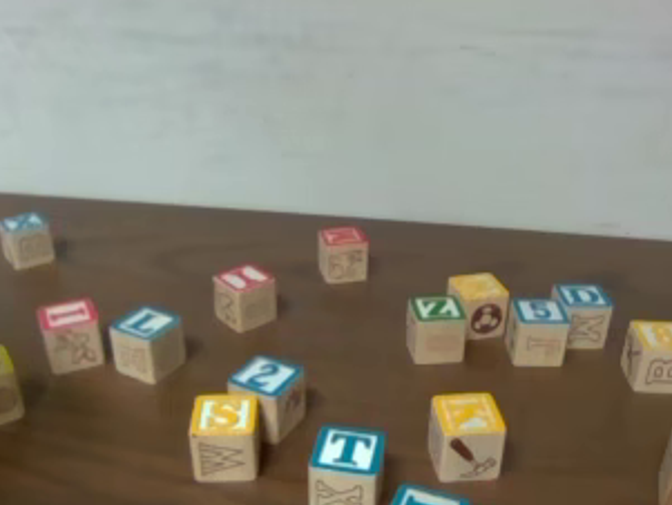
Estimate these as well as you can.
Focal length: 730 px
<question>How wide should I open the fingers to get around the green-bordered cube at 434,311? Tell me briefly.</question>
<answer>3.4 cm, roughly.</answer>
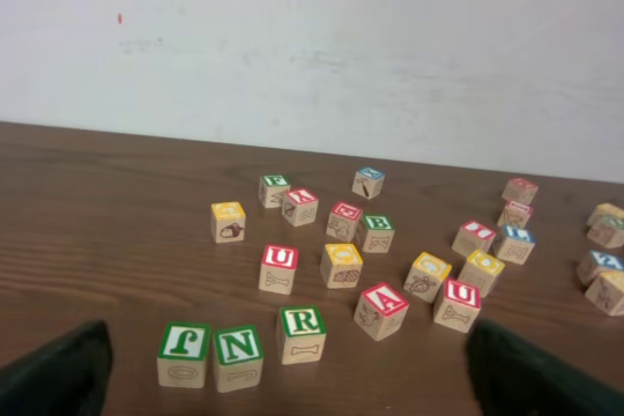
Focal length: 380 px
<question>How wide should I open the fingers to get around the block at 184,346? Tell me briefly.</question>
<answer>3.1 cm, roughly.</answer>
